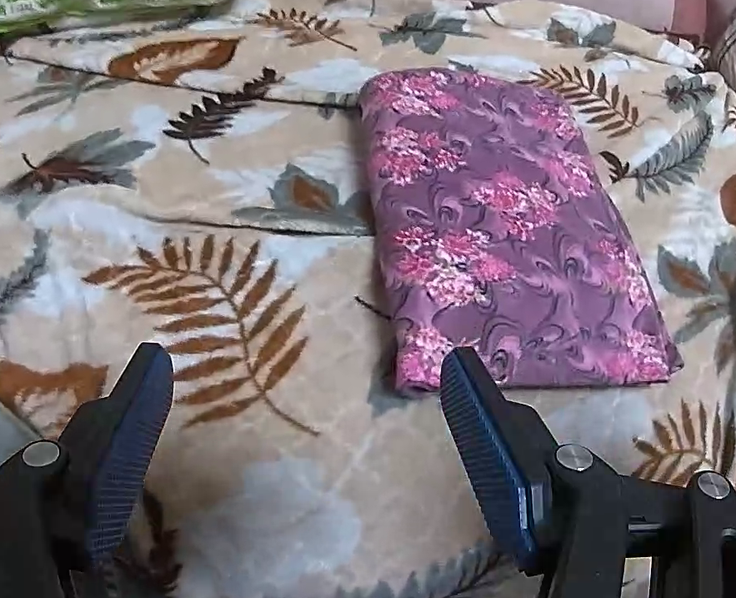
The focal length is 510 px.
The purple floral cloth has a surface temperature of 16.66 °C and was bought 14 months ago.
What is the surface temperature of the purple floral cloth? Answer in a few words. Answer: 16.66 °C
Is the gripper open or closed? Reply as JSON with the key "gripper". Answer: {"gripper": "open"}
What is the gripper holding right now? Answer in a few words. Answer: Nothing.
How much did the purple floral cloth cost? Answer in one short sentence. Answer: I can't tell its price from the photo.
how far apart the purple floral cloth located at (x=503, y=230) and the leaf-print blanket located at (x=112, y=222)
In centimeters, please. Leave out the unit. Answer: 29.6
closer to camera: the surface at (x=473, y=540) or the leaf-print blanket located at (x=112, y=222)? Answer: surface at (x=473, y=540)
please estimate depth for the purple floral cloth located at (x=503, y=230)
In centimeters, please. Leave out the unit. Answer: 35.5
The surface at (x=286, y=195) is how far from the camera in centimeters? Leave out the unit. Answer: 42.0
